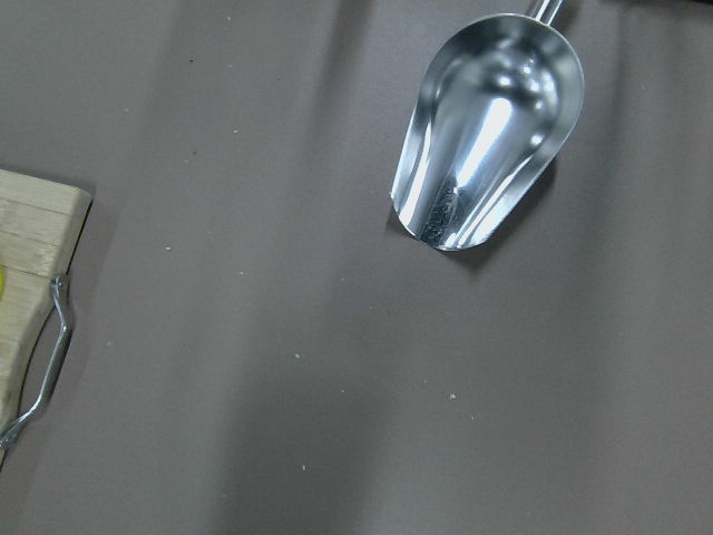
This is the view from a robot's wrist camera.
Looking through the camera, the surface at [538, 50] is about 32.0 cm away.
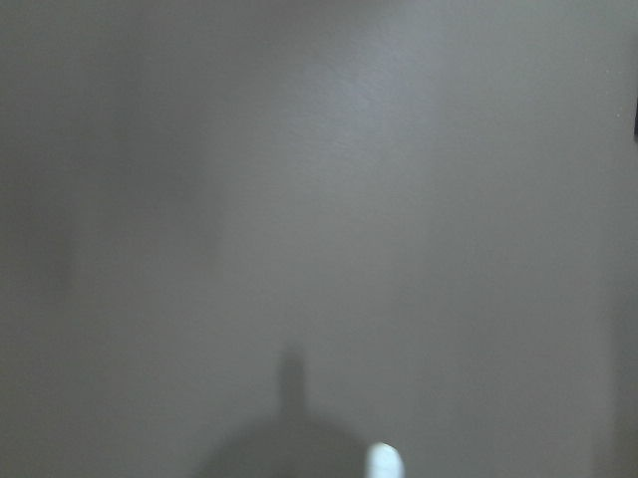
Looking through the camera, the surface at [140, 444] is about 24.7 cm away.
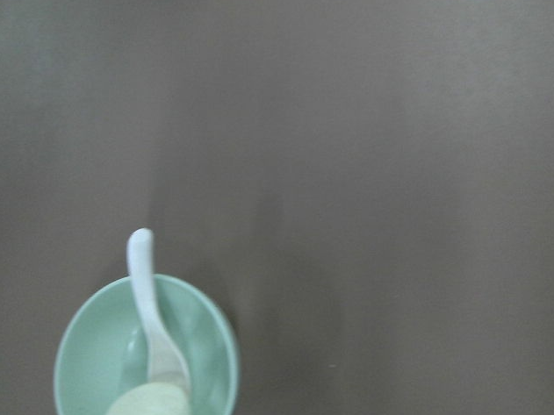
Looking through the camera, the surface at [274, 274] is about 32.3 cm away.
